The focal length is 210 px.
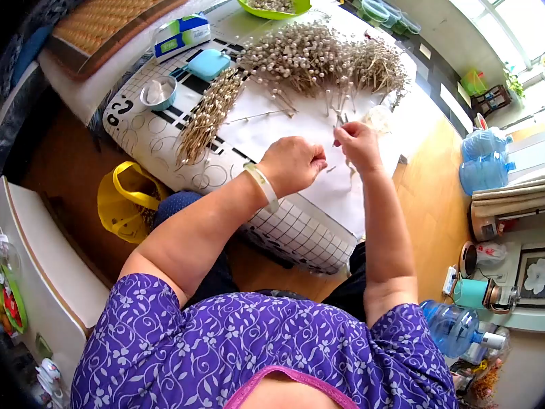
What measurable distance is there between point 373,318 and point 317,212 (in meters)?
0.223

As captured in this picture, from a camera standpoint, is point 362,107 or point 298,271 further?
point 298,271

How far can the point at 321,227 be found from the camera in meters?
0.397

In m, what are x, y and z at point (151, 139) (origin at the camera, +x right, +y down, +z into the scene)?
(-0.248, -0.130, 0.361)

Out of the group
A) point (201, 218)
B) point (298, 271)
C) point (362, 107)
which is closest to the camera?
point (201, 218)

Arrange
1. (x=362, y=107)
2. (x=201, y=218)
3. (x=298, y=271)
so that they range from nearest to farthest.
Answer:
(x=201, y=218)
(x=362, y=107)
(x=298, y=271)

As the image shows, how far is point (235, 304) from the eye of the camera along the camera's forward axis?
0.781ft

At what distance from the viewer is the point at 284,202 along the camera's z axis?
1.269 ft

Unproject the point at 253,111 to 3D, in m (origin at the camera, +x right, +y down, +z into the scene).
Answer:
(-0.041, -0.192, 0.401)

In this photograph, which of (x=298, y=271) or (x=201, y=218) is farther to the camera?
(x=298, y=271)

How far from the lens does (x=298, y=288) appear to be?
80.2 centimetres

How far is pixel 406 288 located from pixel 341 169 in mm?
270

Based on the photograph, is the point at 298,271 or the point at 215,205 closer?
the point at 215,205

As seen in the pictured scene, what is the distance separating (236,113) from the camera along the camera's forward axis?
39.6 cm

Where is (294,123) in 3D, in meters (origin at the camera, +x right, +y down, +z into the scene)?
(0.044, -0.171, 0.414)

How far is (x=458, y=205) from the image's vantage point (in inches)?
40.75

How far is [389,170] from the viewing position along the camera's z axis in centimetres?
90.1

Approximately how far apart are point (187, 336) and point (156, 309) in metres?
0.045

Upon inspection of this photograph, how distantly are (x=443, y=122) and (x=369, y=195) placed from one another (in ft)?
4.845

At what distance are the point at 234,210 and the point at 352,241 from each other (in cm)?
27.6

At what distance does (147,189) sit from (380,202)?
69.8 centimetres

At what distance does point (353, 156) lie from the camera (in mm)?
317

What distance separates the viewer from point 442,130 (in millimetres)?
1066
